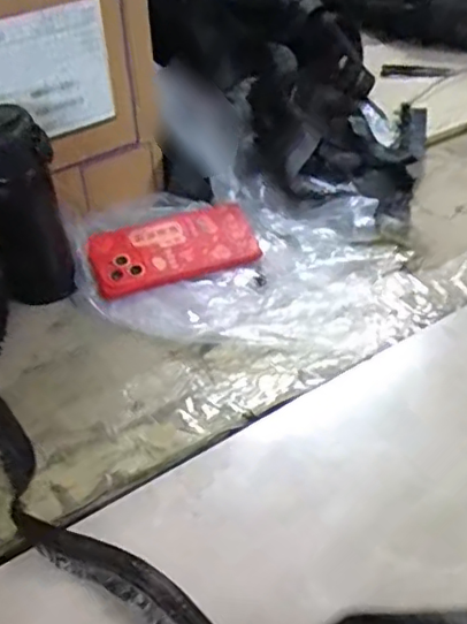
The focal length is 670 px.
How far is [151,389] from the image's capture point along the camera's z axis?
557mm

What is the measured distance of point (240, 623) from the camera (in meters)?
0.387

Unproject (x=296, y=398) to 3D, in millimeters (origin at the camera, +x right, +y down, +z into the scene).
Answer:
(51, 72, 538)

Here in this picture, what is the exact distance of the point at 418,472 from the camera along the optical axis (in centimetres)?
46.5

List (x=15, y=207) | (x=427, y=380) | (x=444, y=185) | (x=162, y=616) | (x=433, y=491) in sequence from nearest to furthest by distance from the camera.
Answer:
(x=162, y=616)
(x=433, y=491)
(x=427, y=380)
(x=15, y=207)
(x=444, y=185)

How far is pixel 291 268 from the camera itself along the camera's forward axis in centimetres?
66.2

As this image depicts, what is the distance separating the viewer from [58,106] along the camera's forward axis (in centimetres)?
63.9

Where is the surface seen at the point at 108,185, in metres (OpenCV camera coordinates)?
(-0.126, -0.122, 0.711)

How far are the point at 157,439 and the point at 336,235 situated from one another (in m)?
0.300

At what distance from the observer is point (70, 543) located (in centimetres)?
41.9

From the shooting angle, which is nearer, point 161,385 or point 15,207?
point 161,385

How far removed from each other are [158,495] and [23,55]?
0.382 meters

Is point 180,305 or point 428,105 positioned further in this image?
point 428,105

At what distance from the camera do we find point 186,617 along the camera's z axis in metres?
0.384

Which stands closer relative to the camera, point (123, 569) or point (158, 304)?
point (123, 569)

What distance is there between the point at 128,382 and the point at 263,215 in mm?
250

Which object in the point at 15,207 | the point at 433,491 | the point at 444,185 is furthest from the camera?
the point at 444,185

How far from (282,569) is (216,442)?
0.117 m

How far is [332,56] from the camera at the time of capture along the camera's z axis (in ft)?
2.959

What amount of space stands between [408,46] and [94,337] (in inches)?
27.21

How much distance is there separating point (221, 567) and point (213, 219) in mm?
390

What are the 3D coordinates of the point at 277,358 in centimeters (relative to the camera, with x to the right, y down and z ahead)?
(3.8, 4.2, 57.8)

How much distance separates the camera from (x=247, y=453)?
0.488m
